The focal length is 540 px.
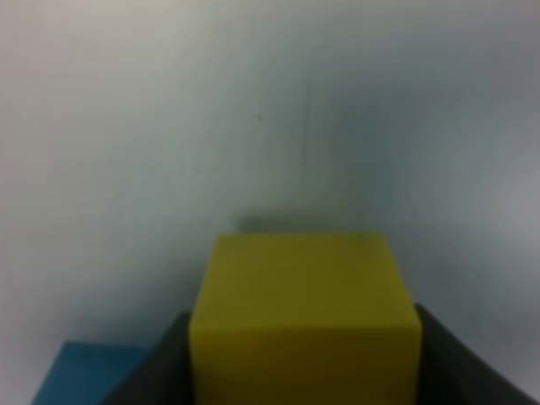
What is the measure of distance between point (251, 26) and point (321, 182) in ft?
0.147

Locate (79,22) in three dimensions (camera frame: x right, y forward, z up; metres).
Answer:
(-0.046, 0.130, 0.043)

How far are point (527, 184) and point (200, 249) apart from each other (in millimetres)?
95

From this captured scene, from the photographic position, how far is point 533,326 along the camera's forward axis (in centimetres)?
10.2

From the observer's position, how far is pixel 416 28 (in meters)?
0.138

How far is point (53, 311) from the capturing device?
0.497 ft

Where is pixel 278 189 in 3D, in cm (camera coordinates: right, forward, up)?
(0.2, 14.7, 0.3)

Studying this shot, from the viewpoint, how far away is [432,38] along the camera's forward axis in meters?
0.140

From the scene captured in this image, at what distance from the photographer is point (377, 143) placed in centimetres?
14.7

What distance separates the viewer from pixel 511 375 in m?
0.110

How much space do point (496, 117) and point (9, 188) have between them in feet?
0.428

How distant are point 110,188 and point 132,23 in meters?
0.042

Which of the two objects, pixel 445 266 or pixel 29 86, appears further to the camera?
pixel 445 266

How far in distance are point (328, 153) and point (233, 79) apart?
32 mm

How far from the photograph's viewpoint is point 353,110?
14.3cm

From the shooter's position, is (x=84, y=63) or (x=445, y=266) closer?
(x=84, y=63)

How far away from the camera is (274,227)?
150 mm

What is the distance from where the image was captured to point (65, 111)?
0.136 metres

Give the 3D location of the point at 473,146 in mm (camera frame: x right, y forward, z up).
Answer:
(56, 150, 16)

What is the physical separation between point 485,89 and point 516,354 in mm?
72
